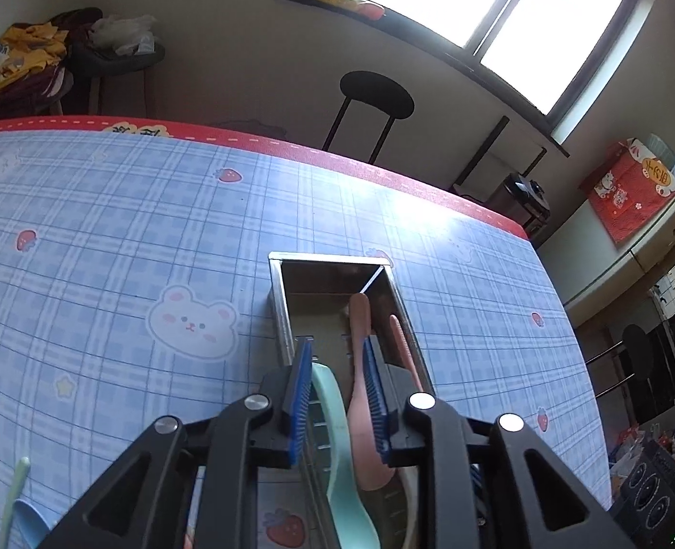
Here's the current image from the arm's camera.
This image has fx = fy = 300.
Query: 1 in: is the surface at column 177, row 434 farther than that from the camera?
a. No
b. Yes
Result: b.
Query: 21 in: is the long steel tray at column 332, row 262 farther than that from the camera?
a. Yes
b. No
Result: b.
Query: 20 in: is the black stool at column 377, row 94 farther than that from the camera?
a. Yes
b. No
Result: a.
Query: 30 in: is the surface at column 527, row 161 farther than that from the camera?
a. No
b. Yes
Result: b.
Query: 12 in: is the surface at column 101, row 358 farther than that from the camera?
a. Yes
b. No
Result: b.
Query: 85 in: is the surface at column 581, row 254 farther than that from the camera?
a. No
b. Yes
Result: a.
